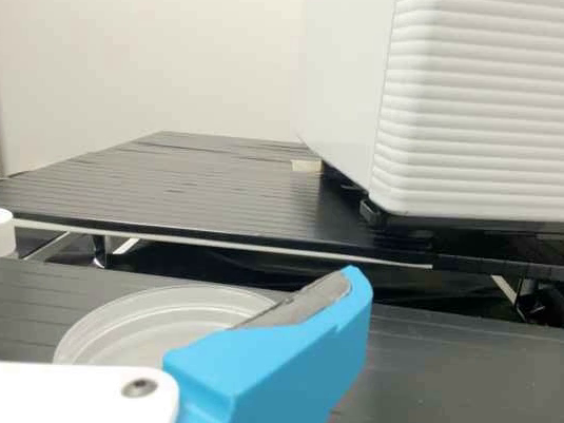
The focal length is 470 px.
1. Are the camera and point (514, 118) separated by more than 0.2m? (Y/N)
Y
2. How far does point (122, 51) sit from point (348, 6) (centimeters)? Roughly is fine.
approximately 64cm
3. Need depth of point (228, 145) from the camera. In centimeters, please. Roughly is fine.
approximately 81cm
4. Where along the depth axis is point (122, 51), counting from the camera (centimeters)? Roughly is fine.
approximately 91cm
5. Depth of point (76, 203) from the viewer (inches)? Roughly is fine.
approximately 16in
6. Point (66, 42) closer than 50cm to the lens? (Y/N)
N
